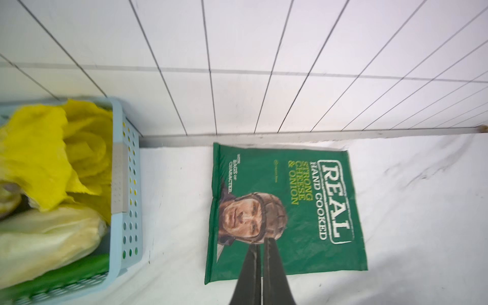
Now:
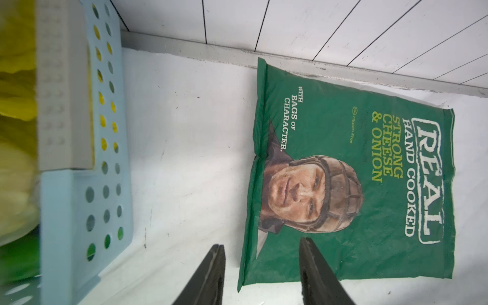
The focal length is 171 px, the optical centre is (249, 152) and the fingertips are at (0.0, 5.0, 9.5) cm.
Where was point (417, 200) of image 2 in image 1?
[326, 213]
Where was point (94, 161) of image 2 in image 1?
[127, 210]
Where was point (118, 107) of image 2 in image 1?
[137, 181]
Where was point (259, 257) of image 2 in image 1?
[218, 261]
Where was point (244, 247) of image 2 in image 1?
[208, 256]
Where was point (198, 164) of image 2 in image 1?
[180, 207]
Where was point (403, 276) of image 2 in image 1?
[326, 270]
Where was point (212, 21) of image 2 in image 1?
[187, 122]
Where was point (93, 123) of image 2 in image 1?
[127, 192]
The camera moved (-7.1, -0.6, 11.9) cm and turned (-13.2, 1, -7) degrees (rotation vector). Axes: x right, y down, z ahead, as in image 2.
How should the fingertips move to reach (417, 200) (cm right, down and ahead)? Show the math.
In image 1: (326, 213)
Lens distortion: small
With the camera's turn undone = (326, 213) rotated by (13.2, -1, 7) degrees = (313, 179)
Shift in x = 313 - 417 = -104 px
Pixels from centre = 313 - 249 = 64 px
Depth = (focal length * move right - pixels from centre * move ahead) / shift = (171 * (-7.1) - 64 * 11.9) / (-104) = (-1214.1 - 761.6) / (-104) = -1975.7 / (-104) = 19.0 cm
Right of the camera ≈ 18.7 cm
Down from the camera ≈ 4.9 cm
Offset = (right, down, depth) - fingertips = (18.7, 4.9, 19.0) - (0.0, 5.0, 9.5) = (18.7, -0.1, 9.5) cm
Between the fingers? no
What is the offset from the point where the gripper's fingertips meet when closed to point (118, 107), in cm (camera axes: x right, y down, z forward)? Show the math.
In image 1: (137, 181)
Lens distortion: small, but non-square pixels can throw off triangulation
Depth ≈ 13.9 cm
Right of the camera ≈ -10.7 cm
Down from the camera ≈ -3.5 cm
Offset = (right, down, depth) - fingertips = (-10.7, -3.5, 13.9) - (0.0, 5.0, 9.5) = (-10.7, -8.5, 4.4) cm
Between the fingers? no
